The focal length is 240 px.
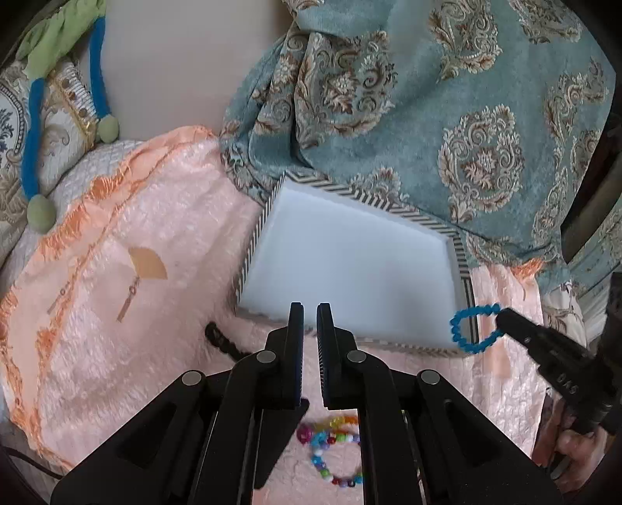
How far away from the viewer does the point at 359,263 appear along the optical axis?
327mm

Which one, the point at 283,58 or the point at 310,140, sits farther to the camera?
the point at 310,140

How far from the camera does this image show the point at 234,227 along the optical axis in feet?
1.008

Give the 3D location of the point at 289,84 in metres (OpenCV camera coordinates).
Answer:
(-0.027, -0.250, 0.289)

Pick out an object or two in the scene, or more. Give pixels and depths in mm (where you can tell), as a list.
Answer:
- teal patterned blanket (448, 117): 310 mm
- multicoloured bead bracelet (330, 446)
- black scrunchie-like band (221, 339)

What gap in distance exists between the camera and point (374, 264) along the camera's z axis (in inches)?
13.10

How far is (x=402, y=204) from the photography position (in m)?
0.390

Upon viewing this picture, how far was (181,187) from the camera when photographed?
323 mm

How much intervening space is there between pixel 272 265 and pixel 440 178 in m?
0.328

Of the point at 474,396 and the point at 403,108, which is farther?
the point at 403,108

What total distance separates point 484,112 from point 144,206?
0.593 meters

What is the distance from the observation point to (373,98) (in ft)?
1.002

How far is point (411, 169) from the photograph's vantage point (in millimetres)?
371

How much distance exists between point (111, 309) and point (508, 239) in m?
0.720

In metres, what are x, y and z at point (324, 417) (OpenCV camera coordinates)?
(0.017, 0.168, 0.205)

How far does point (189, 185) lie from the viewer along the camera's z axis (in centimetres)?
33.2

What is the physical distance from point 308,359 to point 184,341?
0.421 feet

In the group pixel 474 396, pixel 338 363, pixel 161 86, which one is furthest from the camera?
pixel 161 86
